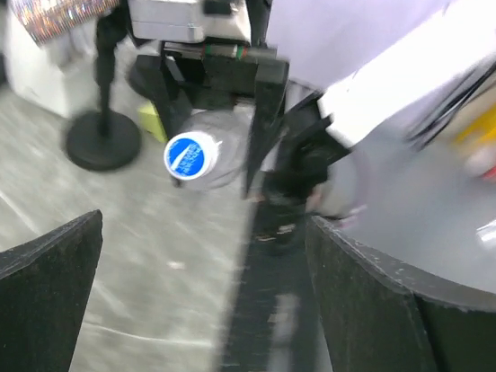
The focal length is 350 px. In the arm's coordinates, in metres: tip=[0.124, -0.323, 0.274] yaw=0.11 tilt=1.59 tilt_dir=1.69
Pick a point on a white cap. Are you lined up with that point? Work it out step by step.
White cap: at (192, 152)
Spot straight below the gripper: (152, 368)
Gap right in the picture ≈ -0.003 m
Gap up in the picture ≈ 0.072 m
Picture right, in the arm's axes = (cos(yaw), sin(yaw)) = (cos(0.11), sin(0.11)) = (0.994, 0.110)
Picture up, in the arm's axes = (-sin(yaw), cos(yaw)) = (-0.110, 0.994)
Move = gap right × picture right + gap up × picture up = -0.003 × (0.994, 0.110) + 0.072 × (-0.110, 0.994) = (-0.011, 0.071) m
New position = tip + move = (0.124, -0.323) + (-0.011, 0.071) = (0.113, -0.252) m
Distance to move = √((-0.011)² + 0.071²) = 0.072 m
Lined up (within 0.02 m)? 0.072 ≥ 0.02, so no
